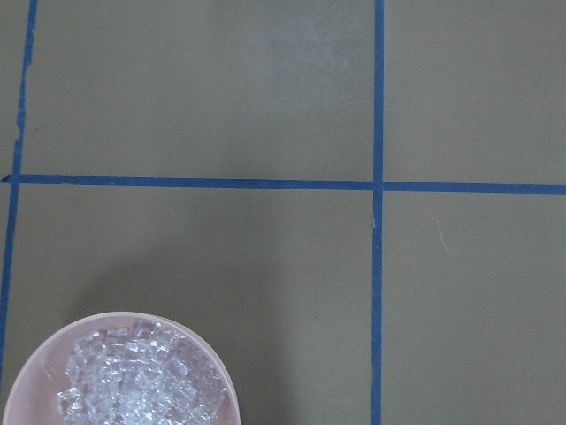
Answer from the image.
In this image, the depth of pixel column 161, row 92 is roughly 0.46 m.
The real-world distance between pixel column 146, row 86 and pixel column 174, row 405 is approximately 0.34 m.
The distance between the lens and pixel column 290, row 393 is 0.42 m.
The z-distance from the camera to pixel column 174, row 405 is 0.38 m.
Pixel column 81, row 210 is at a depth of 0.46 m.
The actual distance between pixel column 463, row 122 and pixel column 81, row 210 is close to 0.43 m.
Between pixel column 161, row 92 and pixel column 126, row 57, the distance is 0.06 m.
Along the camera's viewing axis, pixel column 126, row 57 is 0.47 m out.
